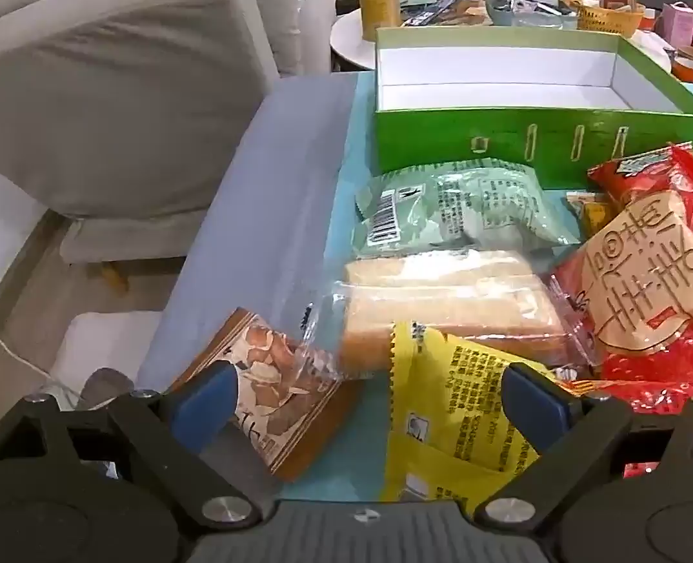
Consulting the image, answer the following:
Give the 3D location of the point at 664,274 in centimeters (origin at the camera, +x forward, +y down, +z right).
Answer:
(18.3, -0.2, 14.2)

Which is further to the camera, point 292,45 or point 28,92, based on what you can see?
point 292,45

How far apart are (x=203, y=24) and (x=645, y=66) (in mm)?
470

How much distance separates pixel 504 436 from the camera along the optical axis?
0.161m

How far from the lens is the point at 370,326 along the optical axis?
22.4 cm

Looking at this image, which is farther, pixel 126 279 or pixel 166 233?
pixel 126 279

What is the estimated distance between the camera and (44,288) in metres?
1.101

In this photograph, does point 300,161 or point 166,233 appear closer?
point 300,161

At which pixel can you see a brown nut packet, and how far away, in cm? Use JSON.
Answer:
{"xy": [270, 398], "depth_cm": 23.0}

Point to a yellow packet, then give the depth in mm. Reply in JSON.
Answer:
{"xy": [451, 418], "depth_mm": 175}

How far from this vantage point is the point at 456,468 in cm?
16.9

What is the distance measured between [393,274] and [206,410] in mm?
158

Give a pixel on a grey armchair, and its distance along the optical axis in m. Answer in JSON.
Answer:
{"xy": [109, 82], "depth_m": 0.526}

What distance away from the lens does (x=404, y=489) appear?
7.19 inches

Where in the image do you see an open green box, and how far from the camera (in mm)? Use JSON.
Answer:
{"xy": [541, 140], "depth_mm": 314}

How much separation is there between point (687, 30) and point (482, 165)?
2547 mm

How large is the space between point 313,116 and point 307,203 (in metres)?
0.148

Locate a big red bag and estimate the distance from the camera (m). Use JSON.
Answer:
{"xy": [657, 288], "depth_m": 0.184}

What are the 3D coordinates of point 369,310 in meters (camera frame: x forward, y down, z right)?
(0.232, 0.014, 0.011)

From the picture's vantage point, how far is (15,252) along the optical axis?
3.602 feet

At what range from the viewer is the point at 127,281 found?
1.064 meters

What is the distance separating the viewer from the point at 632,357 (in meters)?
0.193

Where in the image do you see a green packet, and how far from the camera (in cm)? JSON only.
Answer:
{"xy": [451, 211], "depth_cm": 27.8}
